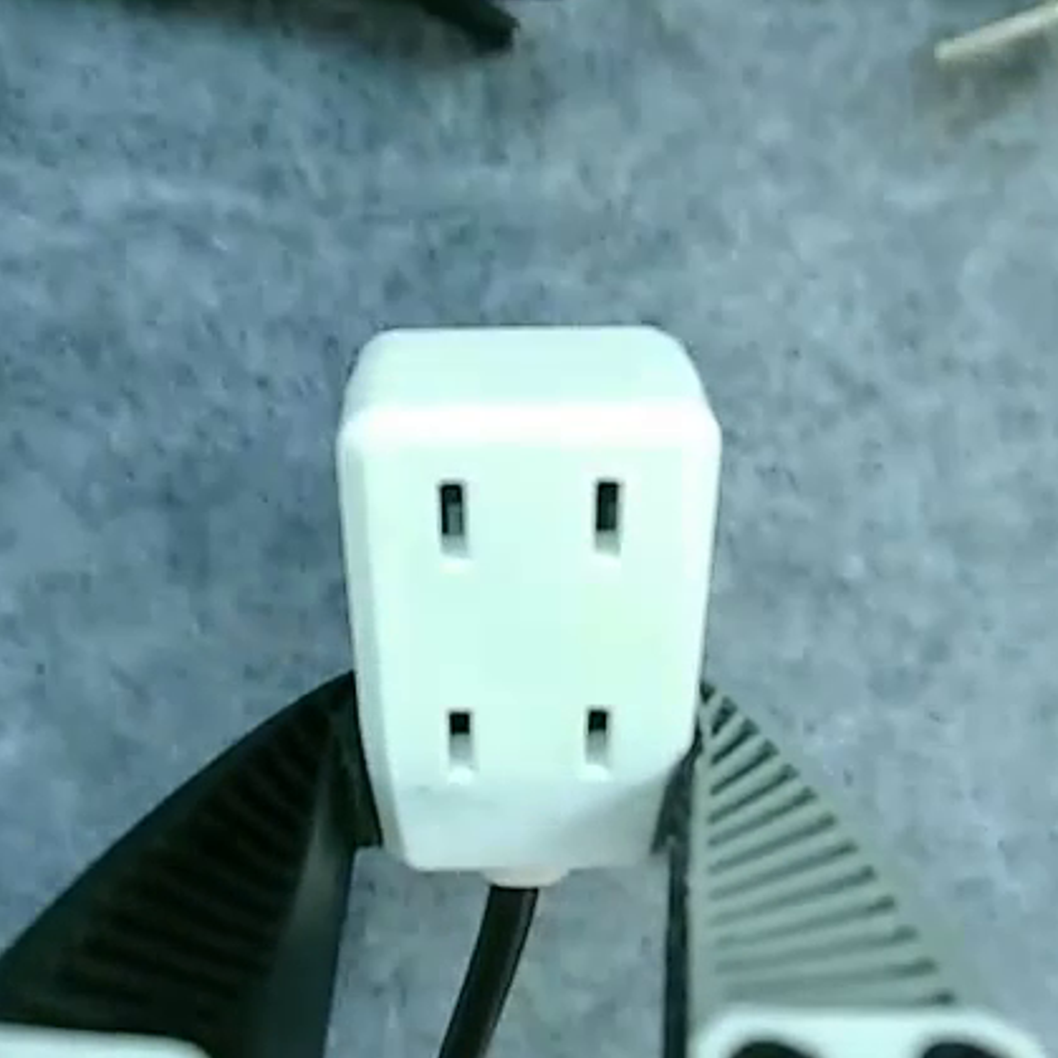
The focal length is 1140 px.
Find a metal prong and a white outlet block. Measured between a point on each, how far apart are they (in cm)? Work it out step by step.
Metal prong: at (993, 39), depth: about 10.3 cm
White outlet block: at (526, 468), depth: about 9.2 cm
Gap across the image: about 5.8 cm
Depth gap = 10.3 - 9.2 = 1.1 cm
Distance = sqrt(gap across the image^2 + depth gap^2) = sqrt(5.8^2 + 1.1^2) = 5.9 cm
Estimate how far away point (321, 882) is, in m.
0.103
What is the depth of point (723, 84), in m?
0.109
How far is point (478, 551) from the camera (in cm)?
9.6
